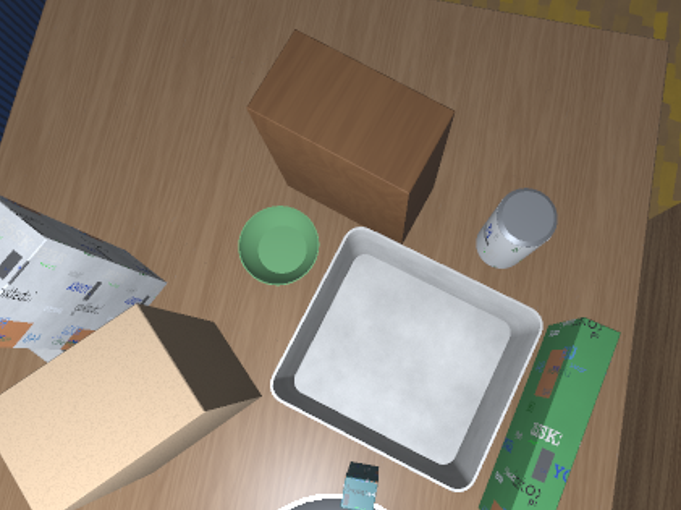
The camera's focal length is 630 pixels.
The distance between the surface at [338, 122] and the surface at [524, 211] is 18.3cm.
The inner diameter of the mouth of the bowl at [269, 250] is 8.0cm.
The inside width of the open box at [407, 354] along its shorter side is 15.9cm.
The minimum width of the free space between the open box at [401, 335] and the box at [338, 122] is 2.1cm.
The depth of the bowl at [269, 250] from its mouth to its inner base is 2.4cm.
